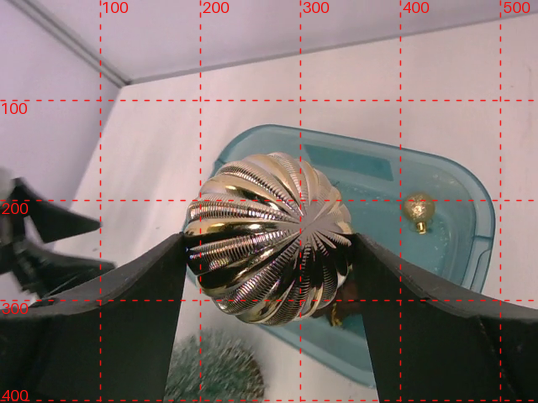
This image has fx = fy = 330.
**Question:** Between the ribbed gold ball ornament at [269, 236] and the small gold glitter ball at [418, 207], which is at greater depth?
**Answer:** small gold glitter ball

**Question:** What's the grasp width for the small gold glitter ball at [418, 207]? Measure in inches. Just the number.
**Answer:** 1.4

